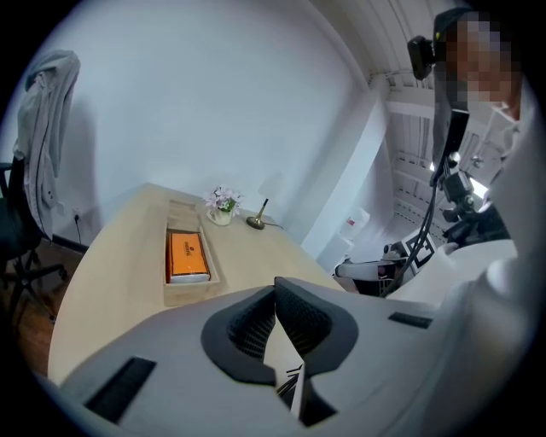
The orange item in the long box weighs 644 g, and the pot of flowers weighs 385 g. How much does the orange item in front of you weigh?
644 g
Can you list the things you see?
I see a table, a long open box with an orange item in it, flowers in a white pot, a small object with an upright handle, a chair with a grey garment, and some equipment on the right.
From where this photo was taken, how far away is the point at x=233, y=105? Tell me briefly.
635 millimeters or so.
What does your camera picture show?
It shows a wide view past my gripper of a light wooden table with a few objects on it, in a white-walled room with equipment off to the right.
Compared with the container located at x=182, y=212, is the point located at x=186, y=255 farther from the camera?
Nope.
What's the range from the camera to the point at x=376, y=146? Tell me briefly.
It's roughly 1293 millimeters from the lens.
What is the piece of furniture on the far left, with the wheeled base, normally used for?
Sitting on
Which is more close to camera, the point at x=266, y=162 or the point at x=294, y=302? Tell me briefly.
The point at x=294, y=302, by the look of it.
